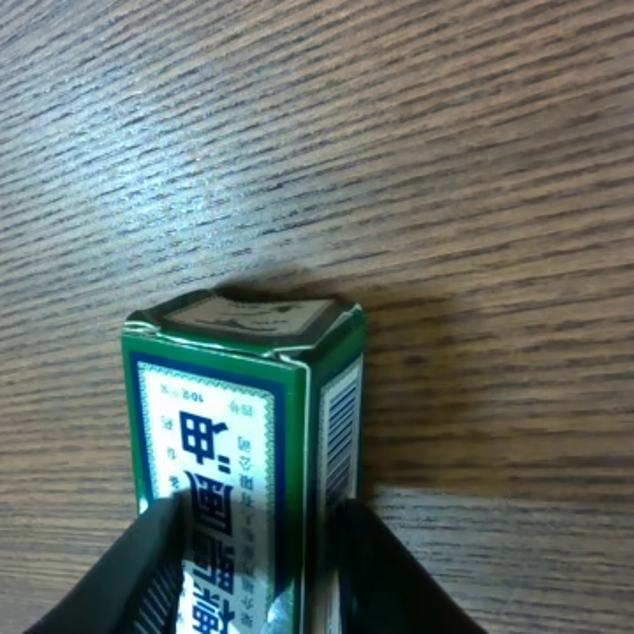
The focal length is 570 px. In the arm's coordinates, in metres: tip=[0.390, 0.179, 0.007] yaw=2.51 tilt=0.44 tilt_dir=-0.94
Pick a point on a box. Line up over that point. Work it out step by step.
Box: at (243, 368)
Going straight down, the gripper lands at: (259, 525)
Offset right in the picture ≈ 0.001 m
Offset up in the picture ≈ 0.032 m
Picture right, in the arm's axes = (cos(yaw), sin(yaw)) = (cos(2.51), sin(2.51)) = (-0.807, 0.590)
Picture up, in the arm's axes = (-sin(yaw), cos(yaw)) = (-0.590, -0.807)
Move = offset right × picture right + offset up × picture up = 0.001 × (-0.807, 0.590) + 0.032 × (-0.590, -0.807) = (-0.020, -0.025) m
Goal = tip + move = (0.390, 0.179) + (-0.020, -0.025) = (0.370, 0.154) m
Distance to move = √((-0.020)² + (-0.025)²) = 0.032 m
Already lined up (within 0.02 m)? 0.032 ≥ 0.02, so no
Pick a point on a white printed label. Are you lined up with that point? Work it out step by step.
White printed label: at (272, 317)
Going straight down, the gripper lands at: (259, 525)
Offset right in the picture ≈ 0.000 m
Offset up in the picture ≈ 0.034 m
Picture right, in the arm's axes = (cos(yaw), sin(yaw)) = (cos(2.51), sin(2.51)) = (-0.807, 0.590)
Picture up, in the arm's axes = (-sin(yaw), cos(yaw)) = (-0.590, -0.807)
Move = offset right × picture right + offset up × picture up = 0.000 × (-0.807, 0.590) + 0.034 × (-0.590, -0.807) = (-0.020, -0.027) m
Goal = tip + move = (0.390, 0.179) + (-0.020, -0.027) = (0.370, 0.152) m
Distance to move = √((-0.020)² + (-0.027)²) = 0.034 m
Lined up (within 0.02 m)? 0.034 ≥ 0.02, so no
